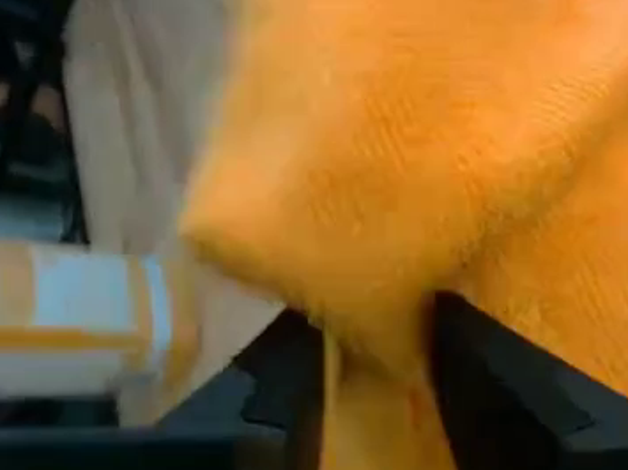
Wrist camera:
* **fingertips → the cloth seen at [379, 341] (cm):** 1.5
